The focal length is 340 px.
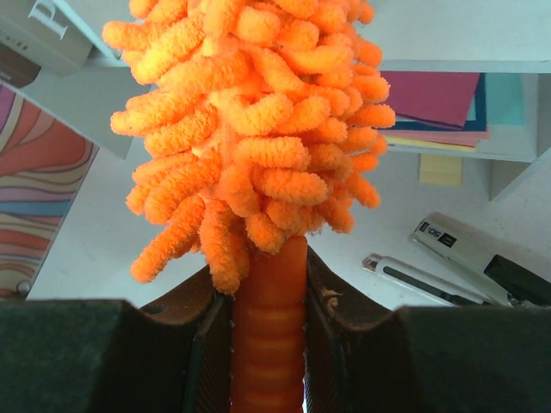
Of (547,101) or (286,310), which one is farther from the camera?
(547,101)

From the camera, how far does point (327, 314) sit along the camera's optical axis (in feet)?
0.241

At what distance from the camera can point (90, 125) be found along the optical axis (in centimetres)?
50.3

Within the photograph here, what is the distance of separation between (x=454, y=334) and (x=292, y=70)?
79mm

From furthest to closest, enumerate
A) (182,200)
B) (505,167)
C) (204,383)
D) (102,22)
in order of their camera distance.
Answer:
(505,167)
(102,22)
(182,200)
(204,383)

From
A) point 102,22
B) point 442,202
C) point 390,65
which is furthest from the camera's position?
point 442,202

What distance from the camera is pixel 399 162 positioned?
464 mm

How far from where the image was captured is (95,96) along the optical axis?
0.504 metres

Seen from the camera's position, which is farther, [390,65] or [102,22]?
[102,22]

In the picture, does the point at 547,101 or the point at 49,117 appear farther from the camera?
the point at 49,117

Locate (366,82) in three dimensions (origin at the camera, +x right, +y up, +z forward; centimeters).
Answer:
(2.9, 4.0, 10.7)

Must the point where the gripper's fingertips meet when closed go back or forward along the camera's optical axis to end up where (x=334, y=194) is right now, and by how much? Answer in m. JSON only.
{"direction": "back", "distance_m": 0.039}

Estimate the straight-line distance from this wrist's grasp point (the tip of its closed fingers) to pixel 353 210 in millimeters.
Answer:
329

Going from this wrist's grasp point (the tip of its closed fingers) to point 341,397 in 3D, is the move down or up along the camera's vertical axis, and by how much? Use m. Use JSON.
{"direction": "down", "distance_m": 0.017}

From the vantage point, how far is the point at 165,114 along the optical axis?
9.1 cm

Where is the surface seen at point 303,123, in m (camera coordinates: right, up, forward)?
(0.007, 0.022, 0.087)

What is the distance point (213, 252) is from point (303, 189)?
0.029 m

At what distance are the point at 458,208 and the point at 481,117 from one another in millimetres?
139

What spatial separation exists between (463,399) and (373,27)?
0.268 metres

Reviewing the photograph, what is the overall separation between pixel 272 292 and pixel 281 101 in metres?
0.054

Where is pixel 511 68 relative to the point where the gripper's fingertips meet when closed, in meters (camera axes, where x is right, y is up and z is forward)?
(0.154, 0.109, 0.068)

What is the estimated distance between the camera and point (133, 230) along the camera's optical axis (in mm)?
536

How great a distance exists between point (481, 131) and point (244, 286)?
317 mm

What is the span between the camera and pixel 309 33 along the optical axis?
0.285 ft

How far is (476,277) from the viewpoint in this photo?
1.252 ft

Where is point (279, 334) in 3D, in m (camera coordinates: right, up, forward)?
(0.001, -0.037, 0.100)

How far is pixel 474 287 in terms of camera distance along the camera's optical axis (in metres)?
0.398
